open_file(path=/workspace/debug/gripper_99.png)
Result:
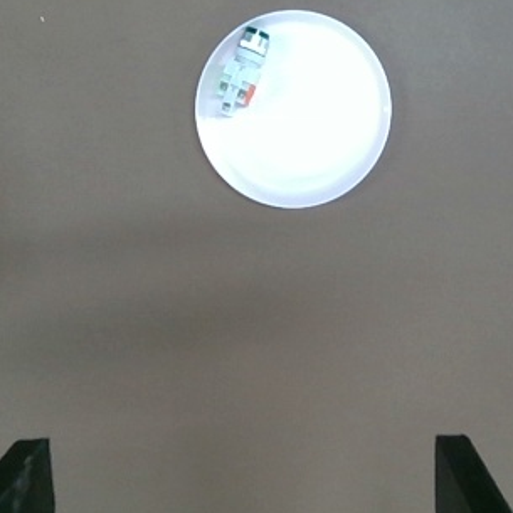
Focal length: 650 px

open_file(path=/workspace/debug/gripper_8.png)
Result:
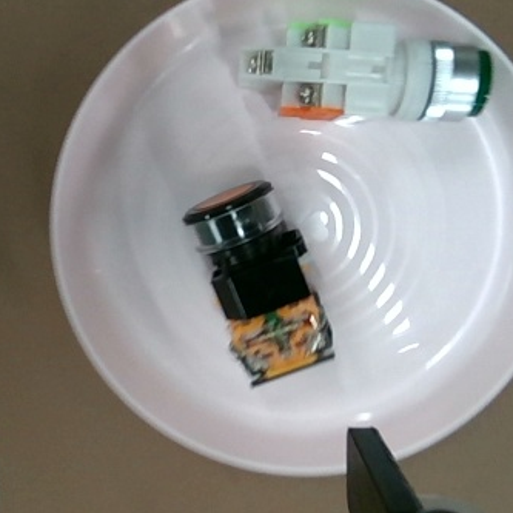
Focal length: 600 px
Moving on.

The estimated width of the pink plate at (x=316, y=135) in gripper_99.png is nineteen centimetres.
